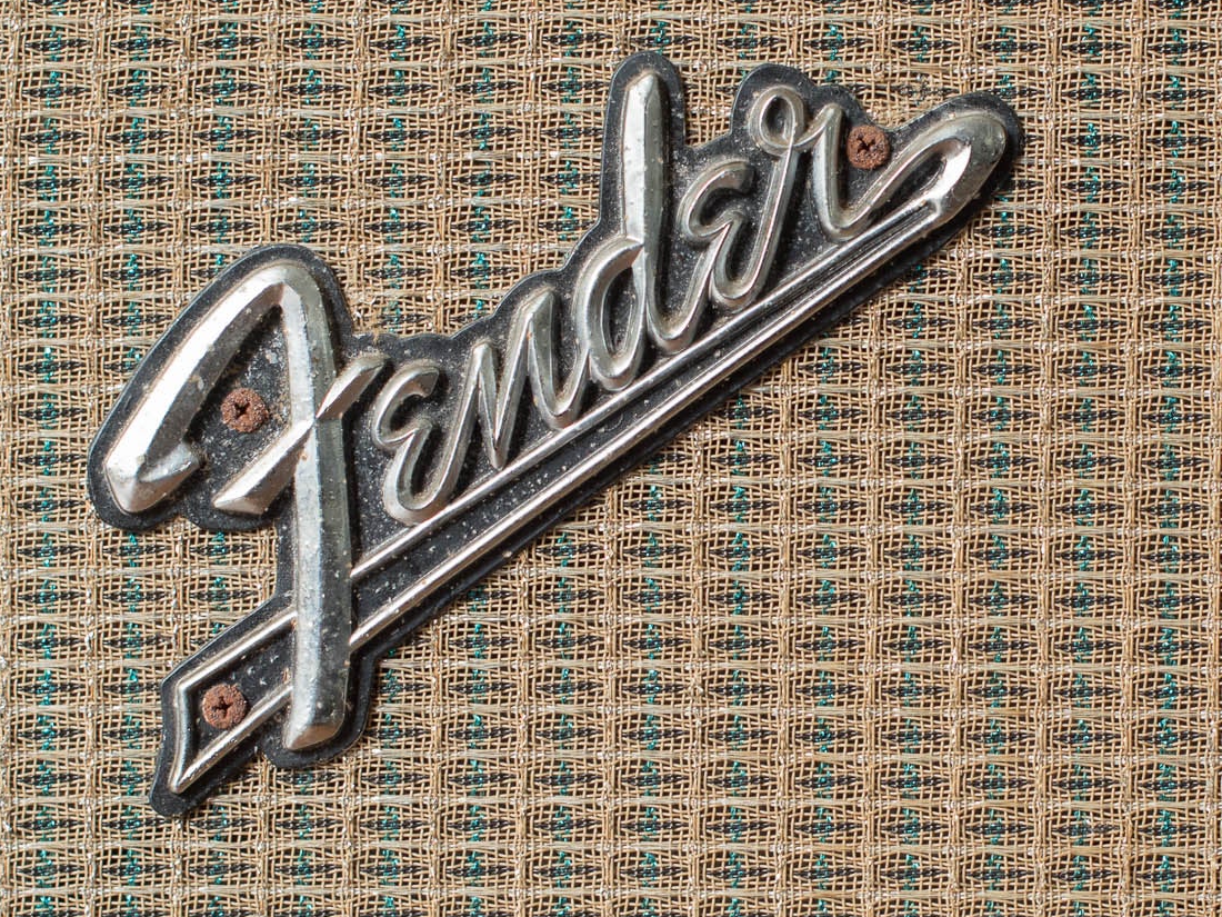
- line length the surface at x=1162, y=820 to the fender script logo badge at x=499, y=388: 3.8 inches
- line length the surface at x=57, y=167 to the surface at x=1081, y=281: 5.0 inches
- range to the fender script logo badge at x=499, y=388: 12.2 inches
- the surface at x=57, y=167 depth (from camera): 12.4 inches
- the surface at x=1081, y=281 camera range: 12.3 inches
- sensor-to-surface at x=1162, y=820 distance: 12.3 inches
